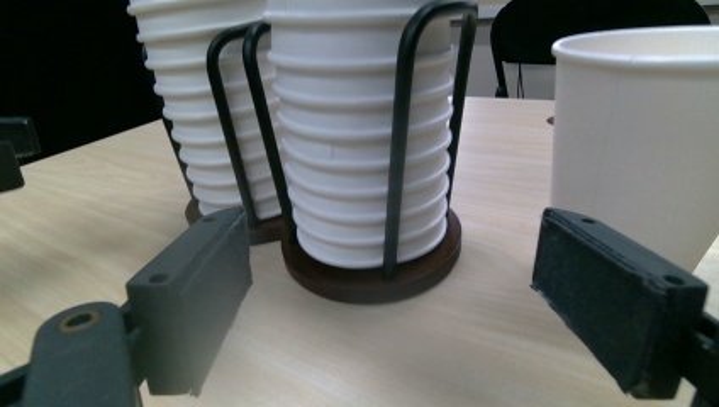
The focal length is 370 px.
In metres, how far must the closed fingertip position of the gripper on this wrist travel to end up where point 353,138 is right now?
0.05

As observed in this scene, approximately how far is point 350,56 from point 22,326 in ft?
0.71

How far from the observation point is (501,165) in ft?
1.03

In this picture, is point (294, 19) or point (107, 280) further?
point (107, 280)

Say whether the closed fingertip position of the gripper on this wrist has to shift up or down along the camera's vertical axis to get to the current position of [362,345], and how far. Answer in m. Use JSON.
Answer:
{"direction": "down", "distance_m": 0.056}

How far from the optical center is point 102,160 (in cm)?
42.0

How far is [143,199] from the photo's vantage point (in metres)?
0.32

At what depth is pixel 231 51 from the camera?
19.2 centimetres

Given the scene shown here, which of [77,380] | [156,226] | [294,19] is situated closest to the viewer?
[77,380]

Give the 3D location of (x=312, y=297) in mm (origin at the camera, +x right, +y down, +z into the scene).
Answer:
(-24, 49, 192)

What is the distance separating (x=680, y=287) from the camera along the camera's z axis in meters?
0.06

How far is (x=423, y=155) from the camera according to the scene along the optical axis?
0.541 feet

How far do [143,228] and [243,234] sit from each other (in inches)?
8.62

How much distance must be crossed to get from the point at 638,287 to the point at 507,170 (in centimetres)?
25.2

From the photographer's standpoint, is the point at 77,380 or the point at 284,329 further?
the point at 284,329

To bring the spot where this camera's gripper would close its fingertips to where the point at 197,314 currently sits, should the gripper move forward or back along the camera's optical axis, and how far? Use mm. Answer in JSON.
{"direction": "back", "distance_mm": 41}

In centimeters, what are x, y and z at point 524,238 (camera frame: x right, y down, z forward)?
(10.0, 2.1, 22.1)

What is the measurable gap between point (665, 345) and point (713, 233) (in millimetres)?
125

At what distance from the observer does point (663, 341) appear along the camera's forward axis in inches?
2.51

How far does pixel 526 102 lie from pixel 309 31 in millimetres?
407

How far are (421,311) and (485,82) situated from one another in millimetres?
1485

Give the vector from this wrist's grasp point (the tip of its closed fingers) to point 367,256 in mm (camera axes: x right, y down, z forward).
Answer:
(-5, 20, 67)

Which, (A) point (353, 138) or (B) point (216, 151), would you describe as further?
(B) point (216, 151)

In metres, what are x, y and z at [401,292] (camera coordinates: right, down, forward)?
(0.021, 0.044, 0.181)

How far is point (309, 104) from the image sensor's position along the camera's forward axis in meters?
0.15

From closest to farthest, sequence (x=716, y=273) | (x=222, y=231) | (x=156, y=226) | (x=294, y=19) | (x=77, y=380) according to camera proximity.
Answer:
(x=77, y=380), (x=222, y=231), (x=294, y=19), (x=716, y=273), (x=156, y=226)

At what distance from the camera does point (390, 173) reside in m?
0.15
